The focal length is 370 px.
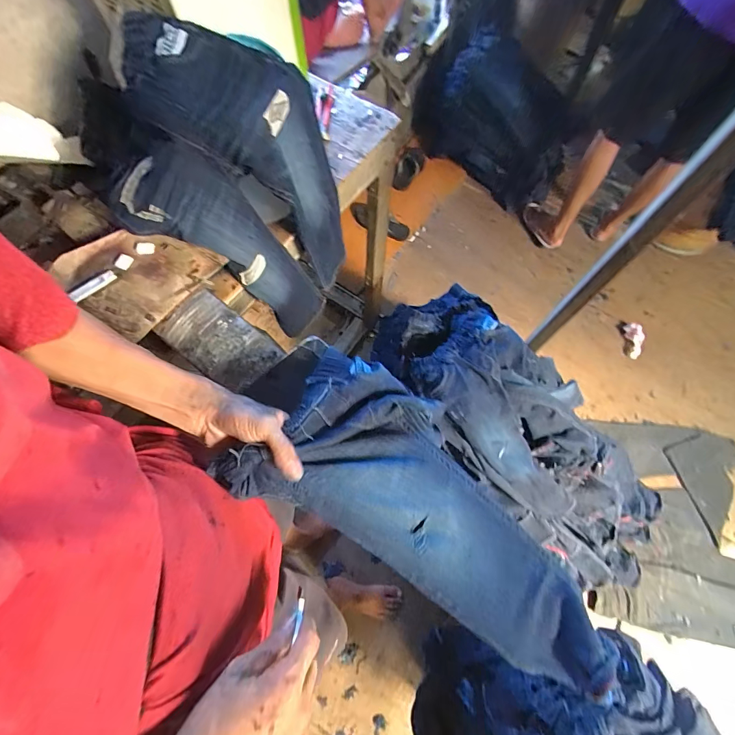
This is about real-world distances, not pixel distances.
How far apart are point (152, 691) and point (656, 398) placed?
1.832 m

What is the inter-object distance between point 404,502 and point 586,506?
3.039ft

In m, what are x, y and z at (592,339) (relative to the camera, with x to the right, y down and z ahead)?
(0.961, -0.121, 1.593)

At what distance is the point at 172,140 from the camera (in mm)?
501

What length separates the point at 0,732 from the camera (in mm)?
168

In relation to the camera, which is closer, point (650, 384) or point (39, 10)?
point (39, 10)

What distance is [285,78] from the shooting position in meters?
0.521

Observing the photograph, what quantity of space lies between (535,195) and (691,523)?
1.530m

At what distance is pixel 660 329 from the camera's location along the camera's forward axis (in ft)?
5.335

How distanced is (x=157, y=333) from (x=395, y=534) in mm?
434

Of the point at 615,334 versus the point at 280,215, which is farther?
the point at 615,334

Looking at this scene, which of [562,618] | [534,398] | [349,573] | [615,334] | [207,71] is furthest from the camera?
[615,334]

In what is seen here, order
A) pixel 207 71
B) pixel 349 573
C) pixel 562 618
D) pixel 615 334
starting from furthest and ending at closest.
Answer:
pixel 615 334 > pixel 349 573 > pixel 207 71 > pixel 562 618

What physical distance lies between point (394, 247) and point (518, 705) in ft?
5.046

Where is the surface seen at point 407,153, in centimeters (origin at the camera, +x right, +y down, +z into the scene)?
(19.5, -104.4, 182.0)

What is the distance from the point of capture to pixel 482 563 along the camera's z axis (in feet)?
1.410

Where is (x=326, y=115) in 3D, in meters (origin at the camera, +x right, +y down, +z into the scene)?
(-0.086, -0.527, 0.780)

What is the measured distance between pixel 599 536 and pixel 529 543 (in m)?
0.939

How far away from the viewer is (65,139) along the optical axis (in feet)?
2.415

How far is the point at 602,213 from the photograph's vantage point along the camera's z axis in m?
1.781

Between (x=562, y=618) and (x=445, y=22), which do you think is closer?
(x=562, y=618)

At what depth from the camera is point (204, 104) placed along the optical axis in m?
0.501

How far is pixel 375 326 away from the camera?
1.488 metres
